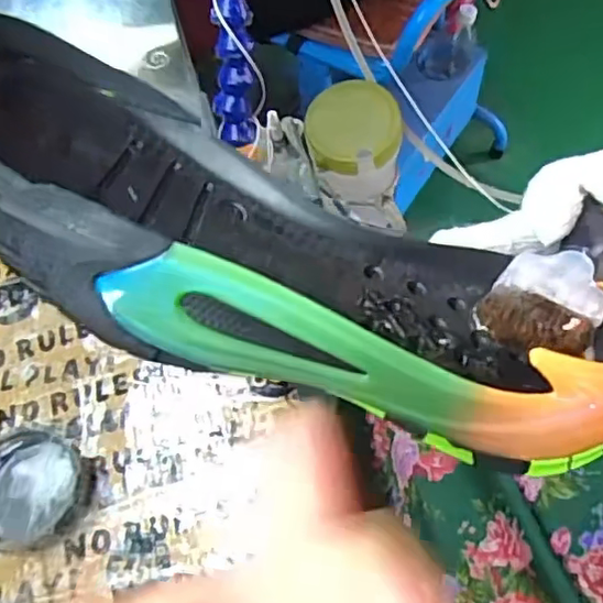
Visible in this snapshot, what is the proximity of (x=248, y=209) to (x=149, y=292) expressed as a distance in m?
0.073

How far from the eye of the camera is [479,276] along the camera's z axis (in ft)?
0.777

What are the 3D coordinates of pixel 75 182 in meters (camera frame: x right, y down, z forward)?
(-0.068, -0.036, 0.201)

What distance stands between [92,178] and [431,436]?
13.1cm

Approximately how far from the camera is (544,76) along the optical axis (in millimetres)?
1760

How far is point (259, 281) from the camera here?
170 mm

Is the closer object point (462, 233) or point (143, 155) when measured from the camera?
point (143, 155)

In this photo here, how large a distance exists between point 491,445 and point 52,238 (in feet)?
0.440

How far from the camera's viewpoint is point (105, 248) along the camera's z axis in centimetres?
16.2

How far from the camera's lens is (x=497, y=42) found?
1.710 metres

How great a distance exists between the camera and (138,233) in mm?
163

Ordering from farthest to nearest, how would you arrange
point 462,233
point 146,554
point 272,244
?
point 146,554, point 462,233, point 272,244

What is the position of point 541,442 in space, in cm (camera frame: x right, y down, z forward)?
(7.1, 4.1, 19.5)

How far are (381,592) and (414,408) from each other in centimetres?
9.5

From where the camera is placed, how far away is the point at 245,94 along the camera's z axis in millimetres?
428

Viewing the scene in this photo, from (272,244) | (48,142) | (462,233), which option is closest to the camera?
(48,142)

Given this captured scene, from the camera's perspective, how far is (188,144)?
233mm

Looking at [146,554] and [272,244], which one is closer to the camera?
[272,244]

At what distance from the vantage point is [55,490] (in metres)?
0.374

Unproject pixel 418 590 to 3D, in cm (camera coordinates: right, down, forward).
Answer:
(1.8, 4.4, 10.2)

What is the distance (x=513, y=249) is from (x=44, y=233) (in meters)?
0.169

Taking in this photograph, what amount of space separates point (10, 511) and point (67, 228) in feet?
0.868

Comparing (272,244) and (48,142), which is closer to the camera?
(48,142)
